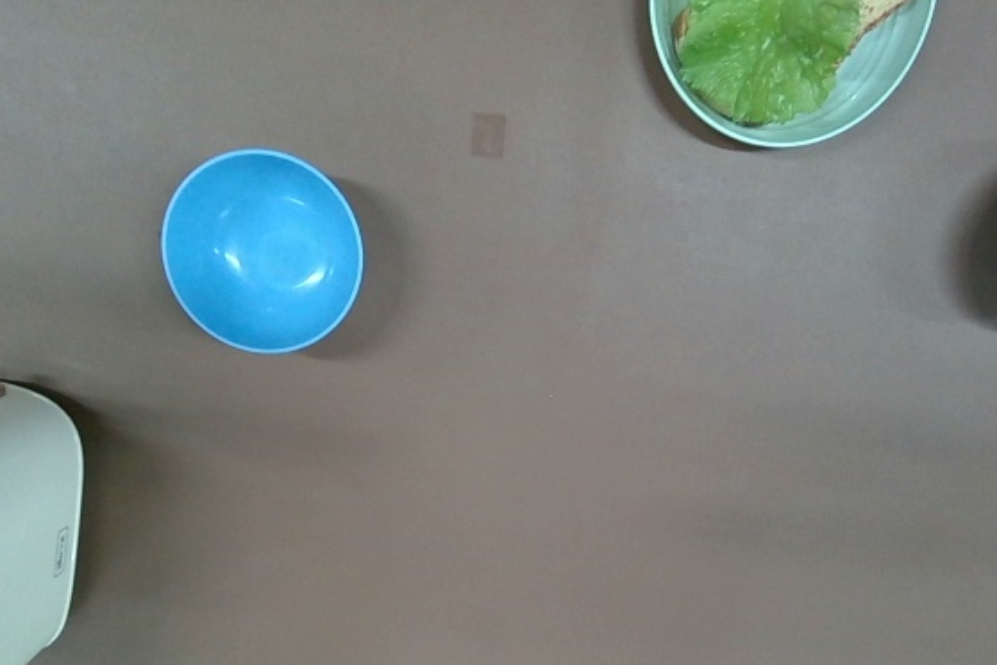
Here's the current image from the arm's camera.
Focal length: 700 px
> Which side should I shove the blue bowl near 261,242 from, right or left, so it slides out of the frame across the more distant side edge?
Left
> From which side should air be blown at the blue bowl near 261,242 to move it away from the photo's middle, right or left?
Right
